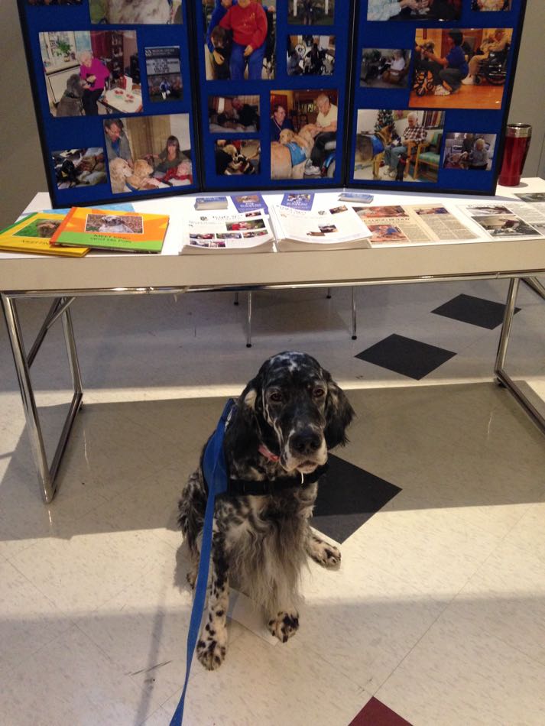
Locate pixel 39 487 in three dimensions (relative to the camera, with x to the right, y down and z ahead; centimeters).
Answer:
(-74, 40, 197)

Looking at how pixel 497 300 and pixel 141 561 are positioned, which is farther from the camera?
pixel 497 300

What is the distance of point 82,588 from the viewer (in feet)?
5.37

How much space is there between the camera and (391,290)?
341cm

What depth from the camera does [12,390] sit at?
252 centimetres

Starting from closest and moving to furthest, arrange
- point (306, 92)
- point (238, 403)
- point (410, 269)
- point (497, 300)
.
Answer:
1. point (238, 403)
2. point (410, 269)
3. point (306, 92)
4. point (497, 300)

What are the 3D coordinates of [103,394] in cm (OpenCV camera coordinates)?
(-68, 13, 250)

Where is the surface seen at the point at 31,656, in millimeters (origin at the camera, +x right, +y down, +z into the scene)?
(-567, 690, 1452)

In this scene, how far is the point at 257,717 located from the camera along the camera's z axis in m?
1.33

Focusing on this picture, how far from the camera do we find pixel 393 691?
1369 mm

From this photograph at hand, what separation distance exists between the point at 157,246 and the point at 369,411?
43.8 inches

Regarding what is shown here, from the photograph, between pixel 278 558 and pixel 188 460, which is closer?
pixel 278 558

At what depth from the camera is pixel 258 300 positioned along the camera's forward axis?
10.9 feet

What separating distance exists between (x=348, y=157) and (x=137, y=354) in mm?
1273

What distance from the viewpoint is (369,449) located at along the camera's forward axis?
7.10 feet

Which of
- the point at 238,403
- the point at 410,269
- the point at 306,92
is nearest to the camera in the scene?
the point at 238,403

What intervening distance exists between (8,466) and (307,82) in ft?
5.29

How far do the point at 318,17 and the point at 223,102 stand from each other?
383mm

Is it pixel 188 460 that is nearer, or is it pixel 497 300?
pixel 188 460

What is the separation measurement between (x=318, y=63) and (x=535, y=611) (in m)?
1.71

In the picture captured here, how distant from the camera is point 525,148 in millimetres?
2117

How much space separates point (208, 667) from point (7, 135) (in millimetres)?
2714

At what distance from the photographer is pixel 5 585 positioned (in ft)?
5.41
